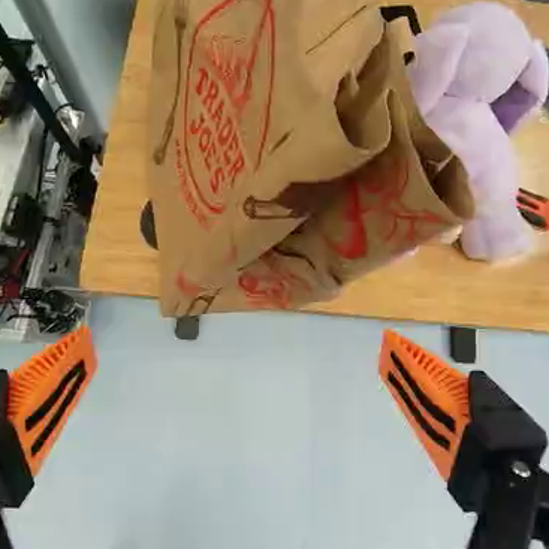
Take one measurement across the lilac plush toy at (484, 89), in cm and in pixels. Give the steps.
Actual size: about 27.2 cm
Endpoints: (459, 8), (530, 235)
Size in the image = sqrt((530 - 459)^2 + (235 - 8)^2) = 238 px
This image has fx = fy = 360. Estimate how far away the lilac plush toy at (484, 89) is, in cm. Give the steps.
Depth = focal length * actual size / size in the image = 360 * 27.2 / 238 = 41.1 cm
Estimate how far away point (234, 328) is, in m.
1.13
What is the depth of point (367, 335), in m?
1.14
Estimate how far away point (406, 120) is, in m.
0.12
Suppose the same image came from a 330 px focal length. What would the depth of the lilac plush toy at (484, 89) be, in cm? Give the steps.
Depth = focal length * actual size / size in the image = 330 * 27.2 / 238 = 37.7 cm
